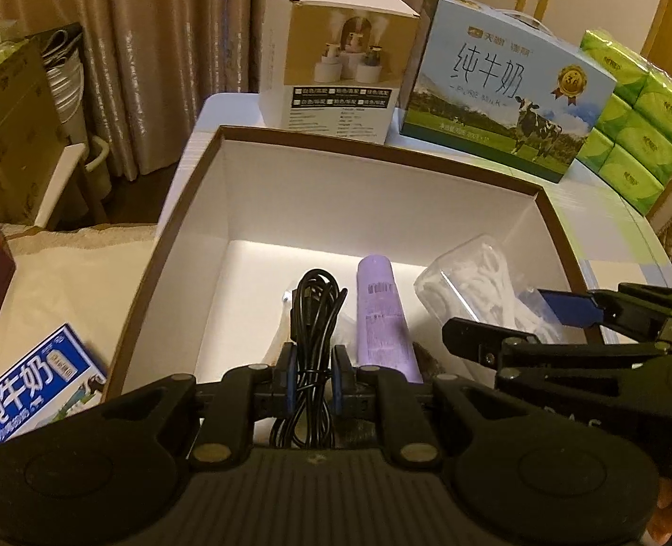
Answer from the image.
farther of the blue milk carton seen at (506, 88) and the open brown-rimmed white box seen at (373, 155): The blue milk carton.
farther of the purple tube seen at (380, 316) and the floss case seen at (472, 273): The purple tube.
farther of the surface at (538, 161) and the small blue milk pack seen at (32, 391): The surface at (538, 161).
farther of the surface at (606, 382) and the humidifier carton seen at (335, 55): The humidifier carton seen at (335, 55).
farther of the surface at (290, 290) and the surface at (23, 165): The surface at (23, 165).
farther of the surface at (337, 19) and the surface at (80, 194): The surface at (80, 194).
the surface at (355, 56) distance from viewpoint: 295 mm.
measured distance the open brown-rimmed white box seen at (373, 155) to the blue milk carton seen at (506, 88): 283 mm.
